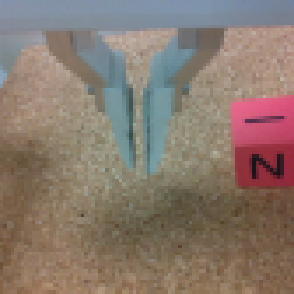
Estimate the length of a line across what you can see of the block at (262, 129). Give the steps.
True size ≈ 4.6 cm
Edges: (262, 99), (262, 183)
Size in pixels = 183 - 99 = 84 px
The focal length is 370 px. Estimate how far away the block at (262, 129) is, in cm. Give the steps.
Depth = focal length · true size / size in pixels = 370 · 4.6 / 84 = 20.3 cm
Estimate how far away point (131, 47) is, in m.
0.338
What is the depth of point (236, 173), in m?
0.202
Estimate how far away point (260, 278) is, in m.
0.174
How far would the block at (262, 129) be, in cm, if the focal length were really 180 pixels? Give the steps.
Depth = focal length · true size / size in pixels = 180 · 4.6 / 84 = 9.9 cm
